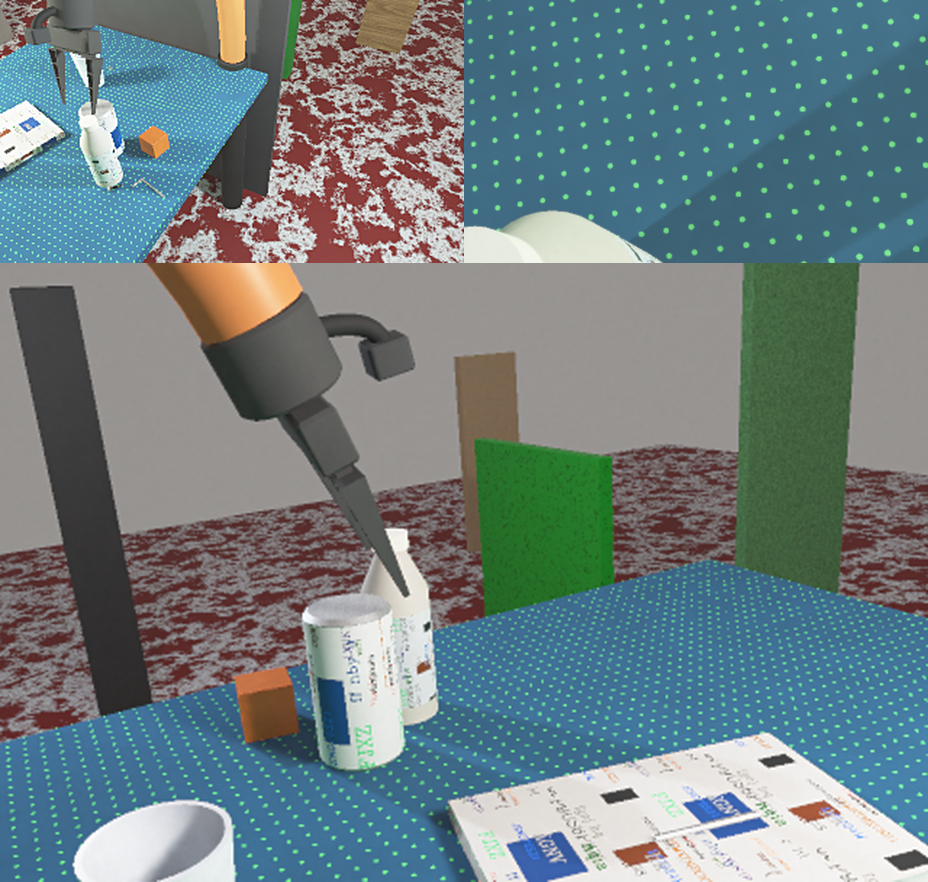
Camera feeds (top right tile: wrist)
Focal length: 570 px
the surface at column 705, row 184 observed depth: 0.29 m
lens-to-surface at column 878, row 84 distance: 0.30 m
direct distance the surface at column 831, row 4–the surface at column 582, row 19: 0.14 m
